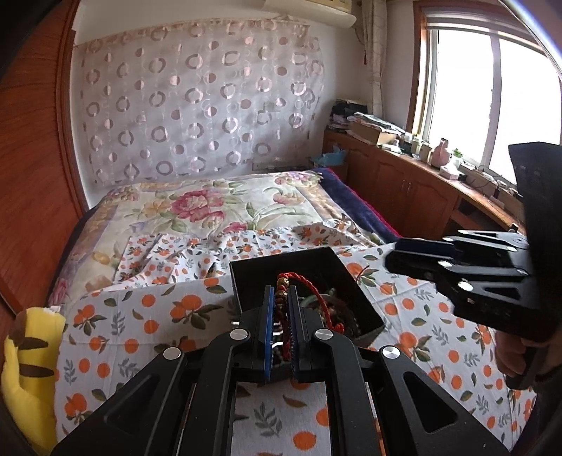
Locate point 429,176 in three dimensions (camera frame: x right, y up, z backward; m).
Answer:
(0.944, 0.394, -1.094)

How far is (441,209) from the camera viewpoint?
1061 mm

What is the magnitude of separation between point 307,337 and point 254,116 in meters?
2.016

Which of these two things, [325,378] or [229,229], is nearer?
[325,378]

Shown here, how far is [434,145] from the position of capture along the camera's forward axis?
128.2 cm

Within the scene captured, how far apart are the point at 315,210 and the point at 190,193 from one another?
667mm

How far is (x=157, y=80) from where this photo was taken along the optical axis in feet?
3.936

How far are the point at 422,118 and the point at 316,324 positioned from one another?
213.9 cm

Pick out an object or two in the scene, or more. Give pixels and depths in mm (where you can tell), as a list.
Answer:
- black open box [337, 267]: 253 mm
- floral quilt [218, 207]: 982 mm
- low cabinet [404, 182]: 1300 mm
- yellow striped plush toy [25, 358]

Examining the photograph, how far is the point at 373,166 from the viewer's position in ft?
5.093

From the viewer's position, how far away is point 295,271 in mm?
265

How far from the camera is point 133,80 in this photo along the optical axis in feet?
3.614

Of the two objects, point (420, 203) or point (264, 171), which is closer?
point (420, 203)

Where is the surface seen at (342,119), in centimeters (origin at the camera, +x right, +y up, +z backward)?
(60.1, 117.2, -182.5)

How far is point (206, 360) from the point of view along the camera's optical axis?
6.3 cm

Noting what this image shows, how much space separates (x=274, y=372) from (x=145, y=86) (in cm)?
204.7

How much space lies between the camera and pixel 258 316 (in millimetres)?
96
